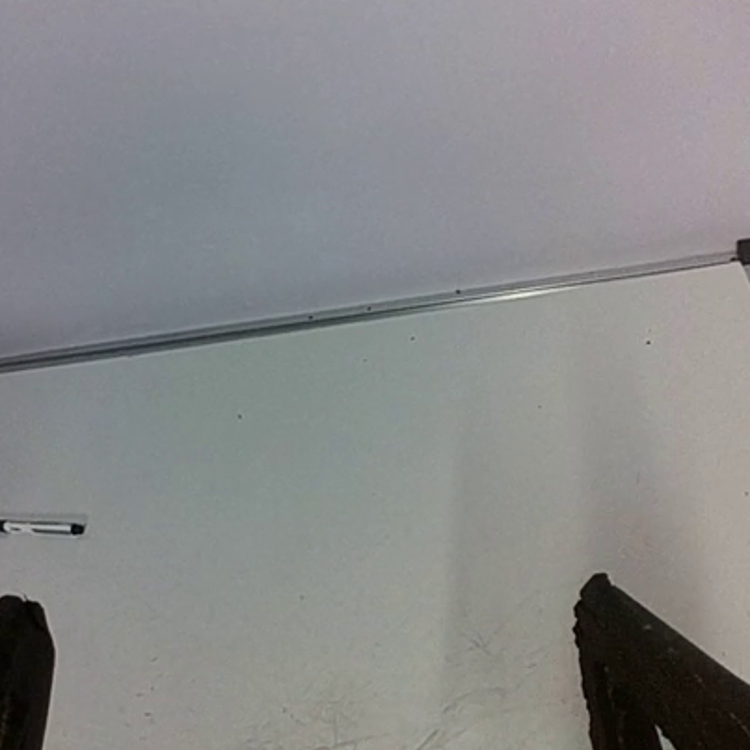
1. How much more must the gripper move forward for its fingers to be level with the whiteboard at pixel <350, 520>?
Roughly 0.281 meters
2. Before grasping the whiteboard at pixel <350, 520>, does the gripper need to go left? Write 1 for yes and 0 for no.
0
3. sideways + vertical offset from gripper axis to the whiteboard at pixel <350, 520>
Right 0.032 meters and down 0.249 meters
